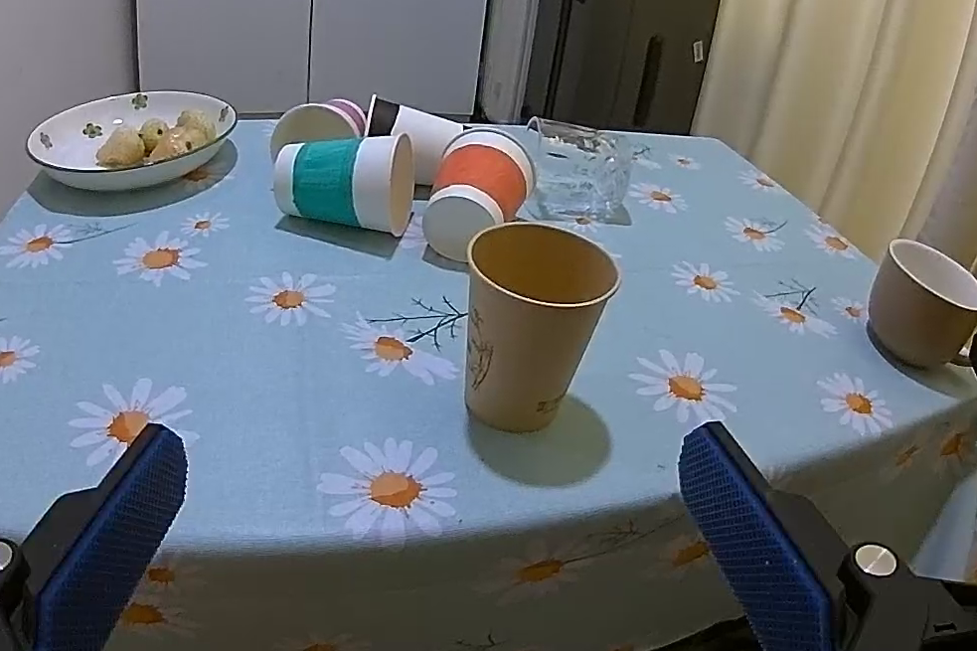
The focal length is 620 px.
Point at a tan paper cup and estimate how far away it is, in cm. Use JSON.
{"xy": [538, 326], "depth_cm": 25.8}
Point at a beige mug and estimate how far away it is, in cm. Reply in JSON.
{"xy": [925, 316], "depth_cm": 33.9}
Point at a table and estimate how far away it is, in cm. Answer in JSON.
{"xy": [254, 391], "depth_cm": 30.7}
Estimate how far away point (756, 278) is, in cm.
46.0
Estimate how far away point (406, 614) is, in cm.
27.5
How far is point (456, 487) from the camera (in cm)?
26.8
